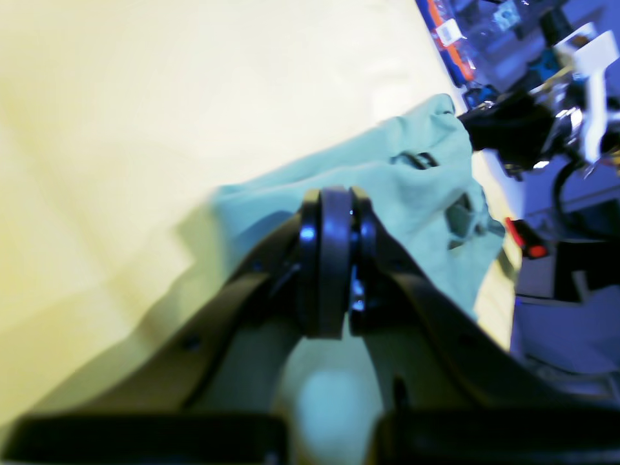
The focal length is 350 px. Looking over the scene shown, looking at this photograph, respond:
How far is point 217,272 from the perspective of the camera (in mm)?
139

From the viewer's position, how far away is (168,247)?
0.130m

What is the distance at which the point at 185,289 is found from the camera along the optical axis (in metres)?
0.129

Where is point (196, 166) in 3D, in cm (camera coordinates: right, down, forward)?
(-4.6, -2.7, 14.8)

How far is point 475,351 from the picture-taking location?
0.060 m

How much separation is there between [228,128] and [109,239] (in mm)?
76

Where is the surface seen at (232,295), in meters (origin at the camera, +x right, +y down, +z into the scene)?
(-0.017, 0.014, 0.078)

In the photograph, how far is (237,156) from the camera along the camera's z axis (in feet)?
0.543

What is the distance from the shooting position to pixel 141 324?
0.116 metres

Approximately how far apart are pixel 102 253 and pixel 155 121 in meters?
0.057

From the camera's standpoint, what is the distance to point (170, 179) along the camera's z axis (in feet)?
0.453

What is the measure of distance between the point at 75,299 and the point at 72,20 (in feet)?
0.332

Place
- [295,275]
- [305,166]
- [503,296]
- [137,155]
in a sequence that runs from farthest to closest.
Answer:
[503,296] > [305,166] > [137,155] > [295,275]

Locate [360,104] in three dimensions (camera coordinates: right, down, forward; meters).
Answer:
(0.041, -0.103, 0.282)

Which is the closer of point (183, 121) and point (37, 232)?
point (37, 232)

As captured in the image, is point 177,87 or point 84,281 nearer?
point 84,281

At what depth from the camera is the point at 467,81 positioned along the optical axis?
0.598 meters

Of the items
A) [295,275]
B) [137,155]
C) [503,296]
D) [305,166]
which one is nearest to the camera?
[295,275]

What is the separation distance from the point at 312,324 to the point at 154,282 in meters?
0.058

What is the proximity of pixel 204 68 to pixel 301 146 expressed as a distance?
63 millimetres

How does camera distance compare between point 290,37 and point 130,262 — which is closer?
point 130,262

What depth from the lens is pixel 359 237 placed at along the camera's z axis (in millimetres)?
98

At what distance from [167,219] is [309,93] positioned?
13.7 cm
